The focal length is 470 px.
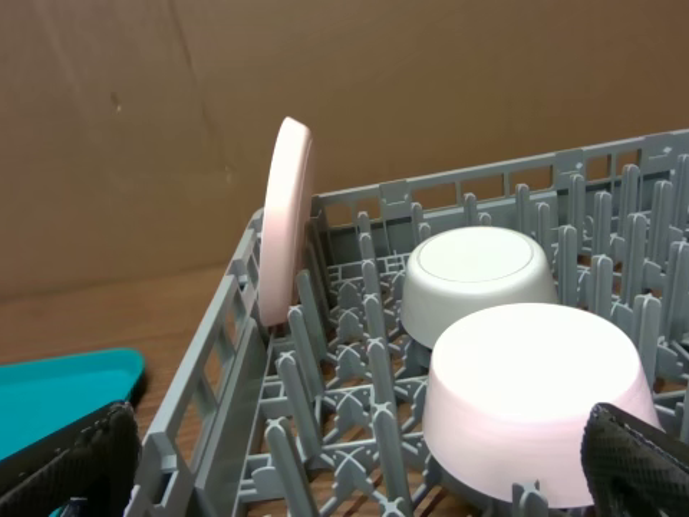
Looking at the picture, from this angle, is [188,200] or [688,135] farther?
[188,200]

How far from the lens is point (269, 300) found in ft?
1.151

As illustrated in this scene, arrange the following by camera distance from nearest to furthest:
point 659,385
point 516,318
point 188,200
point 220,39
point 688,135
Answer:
1. point 516,318
2. point 659,385
3. point 688,135
4. point 220,39
5. point 188,200

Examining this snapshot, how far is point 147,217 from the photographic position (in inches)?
24.78

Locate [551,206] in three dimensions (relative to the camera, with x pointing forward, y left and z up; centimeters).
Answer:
(48.6, -22.0, 5.6)

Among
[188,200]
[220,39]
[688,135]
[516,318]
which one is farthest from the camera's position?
[188,200]

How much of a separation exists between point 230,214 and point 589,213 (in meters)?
0.436

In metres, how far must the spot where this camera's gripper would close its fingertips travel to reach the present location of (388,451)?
0.148

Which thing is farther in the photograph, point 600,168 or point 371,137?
point 371,137

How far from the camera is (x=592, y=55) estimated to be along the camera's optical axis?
1.746 ft

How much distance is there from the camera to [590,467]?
0.298 ft

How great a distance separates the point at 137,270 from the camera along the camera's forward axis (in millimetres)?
666

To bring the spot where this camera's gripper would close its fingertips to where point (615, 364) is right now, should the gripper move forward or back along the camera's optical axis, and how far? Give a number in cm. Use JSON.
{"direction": "forward", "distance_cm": 11.3}

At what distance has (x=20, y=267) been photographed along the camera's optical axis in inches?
26.33

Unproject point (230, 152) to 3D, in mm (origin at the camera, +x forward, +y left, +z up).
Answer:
(589, 143, 133)

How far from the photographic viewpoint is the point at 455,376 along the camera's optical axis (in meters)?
0.223

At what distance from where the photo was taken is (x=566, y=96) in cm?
55.3

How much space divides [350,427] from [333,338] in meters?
0.114

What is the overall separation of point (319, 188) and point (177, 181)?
7.21 inches

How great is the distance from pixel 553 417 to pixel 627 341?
0.062m

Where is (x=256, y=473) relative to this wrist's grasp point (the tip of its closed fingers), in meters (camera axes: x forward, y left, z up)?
(0.188, 0.056, -0.095)

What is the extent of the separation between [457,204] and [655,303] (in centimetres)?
27.2

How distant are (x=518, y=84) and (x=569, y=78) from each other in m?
0.060

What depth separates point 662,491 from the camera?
2.75 inches

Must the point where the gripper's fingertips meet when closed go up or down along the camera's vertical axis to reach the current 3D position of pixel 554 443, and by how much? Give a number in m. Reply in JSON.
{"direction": "down", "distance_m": 0.043}

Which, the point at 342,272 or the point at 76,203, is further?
the point at 76,203

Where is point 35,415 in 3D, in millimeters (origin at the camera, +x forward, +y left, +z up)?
(423, 277, -141)
